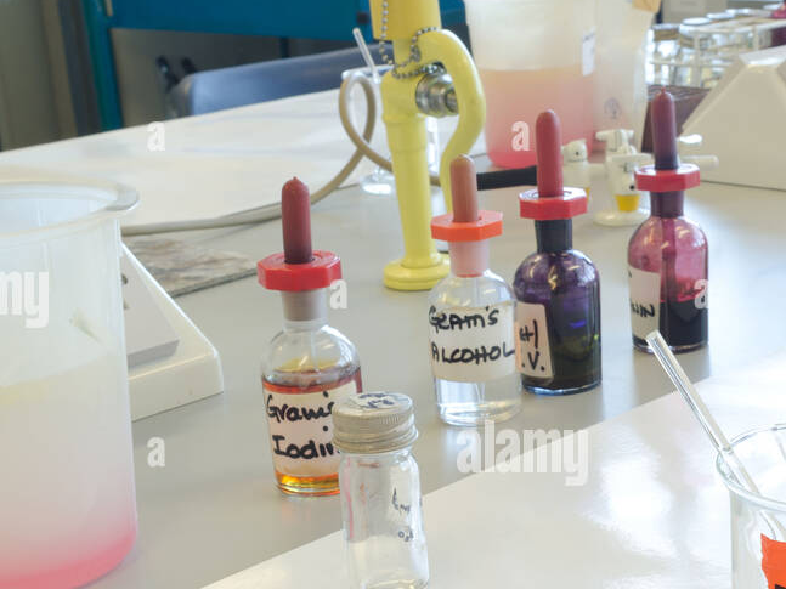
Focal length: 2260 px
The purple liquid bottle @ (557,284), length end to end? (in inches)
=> I'd guess 5.1 inches.
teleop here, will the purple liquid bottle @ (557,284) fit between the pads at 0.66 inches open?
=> No
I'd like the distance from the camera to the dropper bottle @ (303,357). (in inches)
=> Depth: 37.5 inches.
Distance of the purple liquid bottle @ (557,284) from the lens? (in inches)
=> It's roughly 40.5 inches from the lens.
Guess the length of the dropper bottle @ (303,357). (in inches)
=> It comes to about 5.3 inches.
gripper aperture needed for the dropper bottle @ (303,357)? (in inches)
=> roughly 1.6 inches
